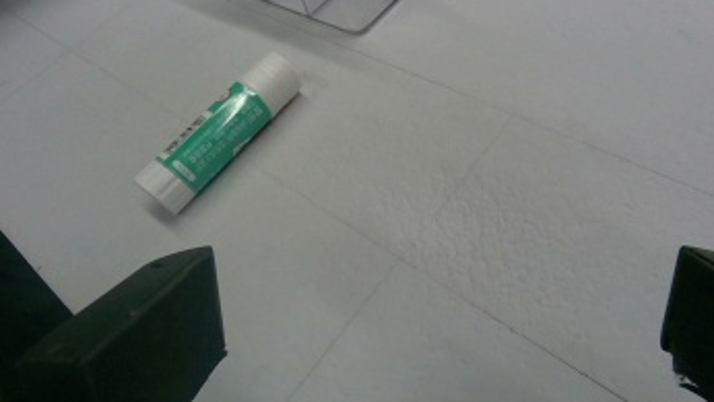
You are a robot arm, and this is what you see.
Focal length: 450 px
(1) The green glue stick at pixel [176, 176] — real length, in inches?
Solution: 3.7
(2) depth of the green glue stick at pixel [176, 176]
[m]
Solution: 0.211
